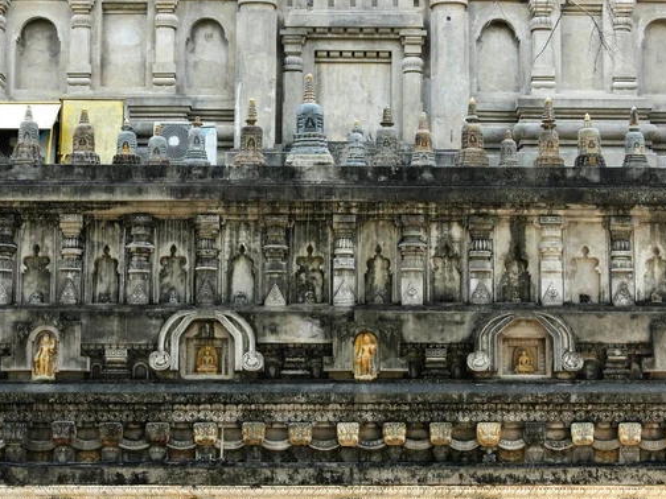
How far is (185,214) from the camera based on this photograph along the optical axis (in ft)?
58.8

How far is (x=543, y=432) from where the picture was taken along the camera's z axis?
1705cm

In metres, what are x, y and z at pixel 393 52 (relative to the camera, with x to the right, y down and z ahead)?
(1.21, -3.97, 25.59)

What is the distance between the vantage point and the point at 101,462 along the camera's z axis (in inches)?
674

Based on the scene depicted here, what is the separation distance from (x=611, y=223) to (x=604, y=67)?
8.57 m

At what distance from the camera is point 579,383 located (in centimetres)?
1731

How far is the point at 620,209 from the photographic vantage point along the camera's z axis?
17792 millimetres

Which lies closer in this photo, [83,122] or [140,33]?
[83,122]

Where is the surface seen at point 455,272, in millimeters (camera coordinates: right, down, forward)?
(1719, 325, 17900)

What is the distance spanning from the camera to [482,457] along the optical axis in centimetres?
1708

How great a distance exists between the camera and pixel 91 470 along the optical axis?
55.6ft

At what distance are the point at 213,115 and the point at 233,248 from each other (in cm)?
802

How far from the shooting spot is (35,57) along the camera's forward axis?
1032 inches

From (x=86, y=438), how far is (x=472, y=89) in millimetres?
11806

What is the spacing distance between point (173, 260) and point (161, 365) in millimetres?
1564

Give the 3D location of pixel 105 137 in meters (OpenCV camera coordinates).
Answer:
(-4.30, -2.11, 24.11)

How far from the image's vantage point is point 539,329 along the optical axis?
692 inches

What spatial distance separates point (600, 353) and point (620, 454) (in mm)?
1414

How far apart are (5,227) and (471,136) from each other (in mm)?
6774

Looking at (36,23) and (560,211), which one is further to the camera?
(36,23)

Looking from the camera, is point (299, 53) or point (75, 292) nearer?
point (75, 292)
